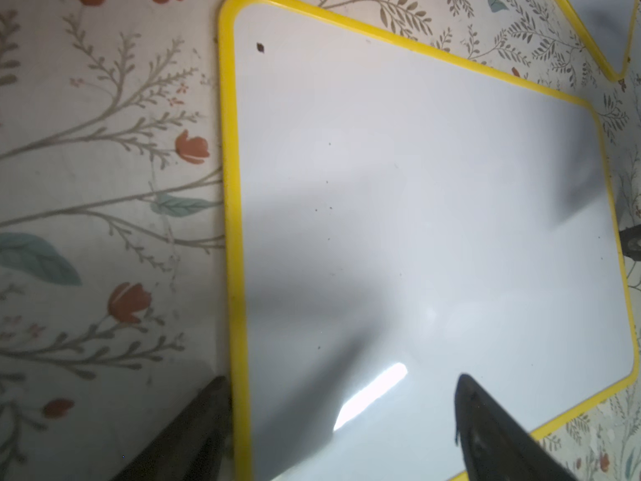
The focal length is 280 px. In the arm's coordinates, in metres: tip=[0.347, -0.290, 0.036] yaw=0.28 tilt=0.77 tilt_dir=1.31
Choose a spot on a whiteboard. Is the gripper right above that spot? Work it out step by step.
Whiteboard: pixel (417, 265)
Spot straight below the gripper: (318, 373)
Offset right in the picture ≈ 0.051 m
Offset up in the picture ≈ 0.041 m
Picture right, in the arm's axes = (cos(yaw), sin(yaw)) = (cos(0.28), sin(0.28)) = (0.961, 0.276)
Picture up, in the arm's axes = (-sin(yaw), cos(yaw)) = (-0.276, 0.961)
Move = offset right × picture right + offset up × picture up = 0.051 × (0.961, 0.276) + 0.041 × (-0.276, 0.961) = (0.038, 0.053) m
New position = tip + move = (0.347, -0.290) + (0.038, 0.053) = (0.385, -0.237) m
Length of the move = √(0.038² + 0.053²) = 0.065 m
Lined up (within 0.02 m)? 0.065 ≥ 0.02, so no
